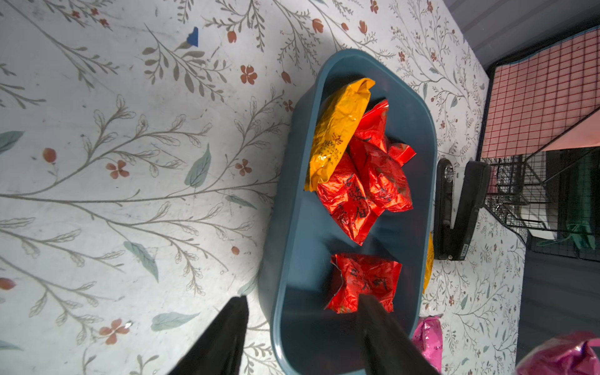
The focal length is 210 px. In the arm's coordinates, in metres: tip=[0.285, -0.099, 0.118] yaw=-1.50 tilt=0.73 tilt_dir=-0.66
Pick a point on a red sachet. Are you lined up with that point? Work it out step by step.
Red sachet: pixel (363, 274)
Where the gripper would land, going straight down: (237, 254)
Error right in the image ≈ 0.113 m
Error up in the image ≈ -0.024 m
Image right, in the arm's axes = (cos(yaw), sin(yaw)) = (cos(-1.50), sin(-1.50)) = (0.071, -0.997)
Image up, in the arm's axes = (-sin(yaw), cos(yaw)) = (0.997, 0.071)
Move = error right * image right + error up * image up = 0.113 * (0.071, -0.997) + (-0.024) * (0.997, 0.071) = (-0.016, -0.114) m
Goal = tip + move = (0.285, -0.099) + (-0.016, -0.114) = (0.269, -0.213) m
Length of the move = sqrt((-0.016)^2 + (-0.114)^2) = 0.115 m
Lined up (within 0.02 m)? 0.115 >= 0.02, so no
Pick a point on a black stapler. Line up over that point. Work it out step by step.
Black stapler: pixel (451, 238)
Where the gripper would land, going straight down: (237, 254)
Error right in the image ≈ 0.328 m
Error up in the image ≈ -0.014 m, ignoring height (the point only appears above the landing spot because of the viewpoint)
Image right, in the arm's axes = (cos(yaw), sin(yaw)) = (cos(-1.50), sin(-1.50)) = (0.071, -0.997)
Image up, in the arm's axes = (-sin(yaw), cos(yaw)) = (0.997, 0.071)
Move = error right * image right + error up * image up = 0.328 * (0.071, -0.997) + (-0.014) * (0.997, 0.071) = (0.009, -0.328) m
Goal = tip + move = (0.285, -0.099) + (0.009, -0.328) = (0.294, -0.427) m
Length of the move = sqrt(0.009^2 + (-0.328)^2) = 0.328 m
Lined up before the move (within 0.02 m)? 0.328 >= 0.02, so no
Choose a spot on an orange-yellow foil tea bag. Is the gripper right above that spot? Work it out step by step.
Orange-yellow foil tea bag: pixel (348, 102)
Where the gripper would land, going straight down: (237, 254)
Error right in the image ≈ 0.072 m
Error up in the image ≈ 0.119 m
Image right, in the arm's axes = (cos(yaw), sin(yaw)) = (cos(-1.50), sin(-1.50)) = (0.071, -0.997)
Image up, in the arm's axes = (-sin(yaw), cos(yaw)) = (0.997, 0.071)
Move = error right * image right + error up * image up = 0.072 * (0.071, -0.997) + 0.119 * (0.997, 0.071) = (0.124, -0.063) m
Goal = tip + move = (0.285, -0.099) + (0.124, -0.063) = (0.409, -0.162) m
Length of the move = sqrt(0.124^2 + (-0.063)^2) = 0.139 m
Lined up (within 0.02 m)? 0.139 >= 0.02, so no
